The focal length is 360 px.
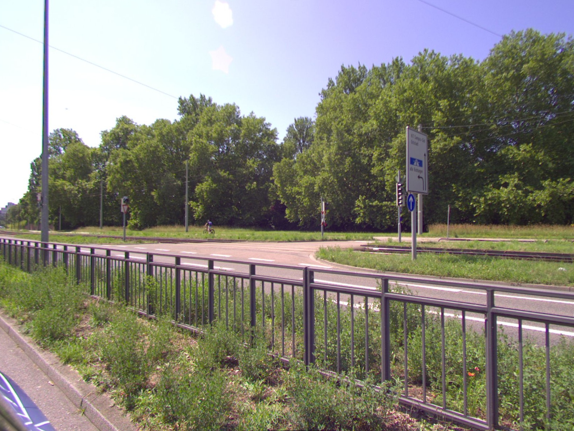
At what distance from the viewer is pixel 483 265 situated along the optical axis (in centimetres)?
1024

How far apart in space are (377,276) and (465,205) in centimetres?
3130

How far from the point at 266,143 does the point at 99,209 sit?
3961cm

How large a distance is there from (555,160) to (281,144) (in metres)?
46.9

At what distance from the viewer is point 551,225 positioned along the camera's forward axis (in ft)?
117

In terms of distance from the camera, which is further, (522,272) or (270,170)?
(270,170)

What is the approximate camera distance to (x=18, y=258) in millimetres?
10386

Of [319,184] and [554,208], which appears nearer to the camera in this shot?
[554,208]

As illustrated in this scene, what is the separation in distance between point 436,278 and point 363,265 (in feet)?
8.59

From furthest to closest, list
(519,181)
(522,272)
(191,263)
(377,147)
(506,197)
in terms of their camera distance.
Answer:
(377,147) → (519,181) → (506,197) → (191,263) → (522,272)

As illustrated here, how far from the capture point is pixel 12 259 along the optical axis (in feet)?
35.2

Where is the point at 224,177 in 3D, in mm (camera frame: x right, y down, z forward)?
(-10788, -6395, 61783)

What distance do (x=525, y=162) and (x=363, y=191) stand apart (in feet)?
59.0

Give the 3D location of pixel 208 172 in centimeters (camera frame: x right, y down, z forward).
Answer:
(-1376, -732, 6290)

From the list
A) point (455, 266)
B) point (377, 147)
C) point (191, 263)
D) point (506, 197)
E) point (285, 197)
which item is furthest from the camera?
point (285, 197)

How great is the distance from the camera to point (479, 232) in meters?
31.4

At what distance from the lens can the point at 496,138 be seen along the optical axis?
4122cm

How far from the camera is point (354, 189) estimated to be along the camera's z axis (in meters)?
47.3

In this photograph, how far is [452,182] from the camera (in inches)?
1584

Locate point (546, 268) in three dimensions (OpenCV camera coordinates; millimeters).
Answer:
(6913, 1379, 9342)

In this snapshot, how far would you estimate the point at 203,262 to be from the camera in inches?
585

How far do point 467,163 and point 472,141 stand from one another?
8703 millimetres

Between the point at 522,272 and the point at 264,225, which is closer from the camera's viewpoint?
the point at 522,272
